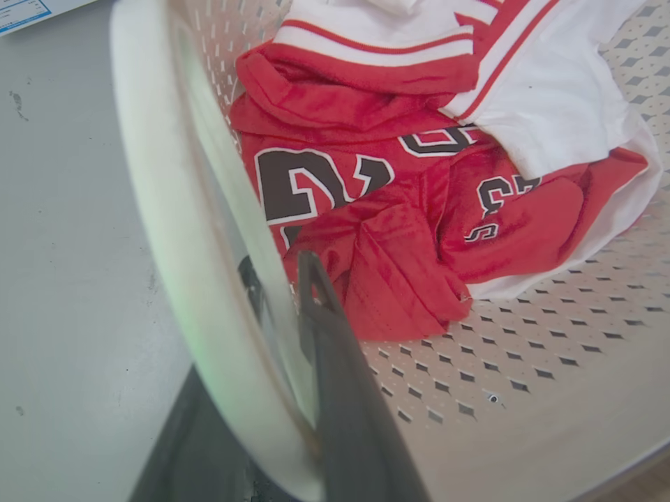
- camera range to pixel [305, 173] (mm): 203
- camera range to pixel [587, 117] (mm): 223
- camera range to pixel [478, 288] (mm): 228
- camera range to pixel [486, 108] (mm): 212
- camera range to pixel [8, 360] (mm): 199
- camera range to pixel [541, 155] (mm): 211
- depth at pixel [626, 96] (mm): 248
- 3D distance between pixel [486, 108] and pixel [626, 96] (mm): 117
